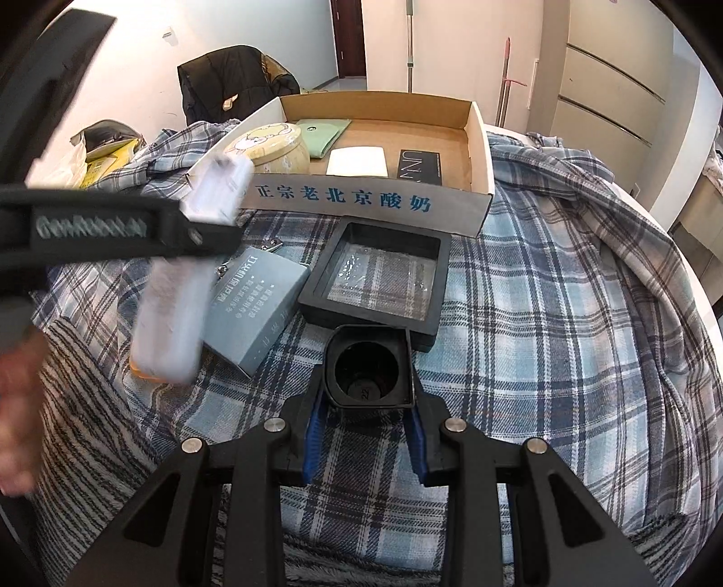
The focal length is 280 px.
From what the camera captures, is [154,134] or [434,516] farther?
[154,134]

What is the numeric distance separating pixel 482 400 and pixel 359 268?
102 millimetres

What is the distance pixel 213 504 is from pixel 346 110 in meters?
0.362

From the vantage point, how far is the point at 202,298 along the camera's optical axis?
0.117 m

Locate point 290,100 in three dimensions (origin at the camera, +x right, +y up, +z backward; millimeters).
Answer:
(-88, 253, -273)

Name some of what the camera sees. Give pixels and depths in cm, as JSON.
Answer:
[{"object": "grey-blue booklet box", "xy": [258, 307], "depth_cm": 13.2}, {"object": "white flat box", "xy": [357, 163], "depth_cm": 19.5}, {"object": "plaid cloth", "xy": [542, 343], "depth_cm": 13.0}, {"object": "shallow cardboard carton", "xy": [366, 201], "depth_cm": 17.4}, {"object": "small black square cup", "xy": [369, 368], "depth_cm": 10.9}, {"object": "round cream tin", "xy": [271, 147], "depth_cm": 17.5}]

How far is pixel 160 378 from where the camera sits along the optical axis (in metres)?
0.105

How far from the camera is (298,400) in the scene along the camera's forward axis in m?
0.089

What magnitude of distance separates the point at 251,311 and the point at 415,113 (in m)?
0.280

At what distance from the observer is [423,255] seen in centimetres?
16.7

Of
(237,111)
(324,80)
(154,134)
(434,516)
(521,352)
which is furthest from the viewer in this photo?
(324,80)

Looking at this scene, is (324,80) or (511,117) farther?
(324,80)

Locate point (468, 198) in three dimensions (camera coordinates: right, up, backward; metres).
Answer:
(0.065, 0.062, -0.150)

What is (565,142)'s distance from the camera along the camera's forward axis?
0.780 m

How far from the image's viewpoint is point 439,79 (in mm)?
1090

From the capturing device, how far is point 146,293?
10.9cm

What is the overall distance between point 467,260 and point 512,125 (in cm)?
159.2

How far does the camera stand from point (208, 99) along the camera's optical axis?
981mm
